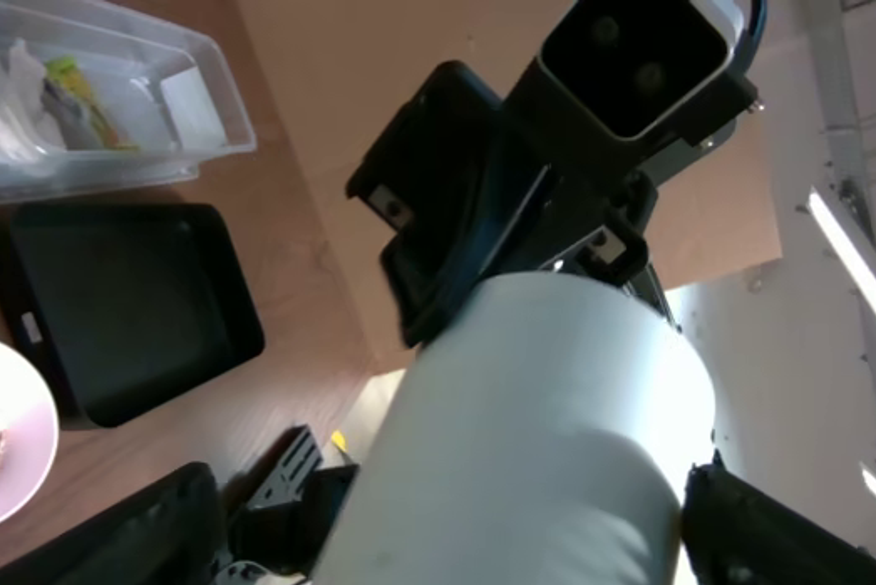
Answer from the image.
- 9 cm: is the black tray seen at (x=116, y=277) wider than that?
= Yes.
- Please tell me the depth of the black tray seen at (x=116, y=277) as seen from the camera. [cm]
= 52
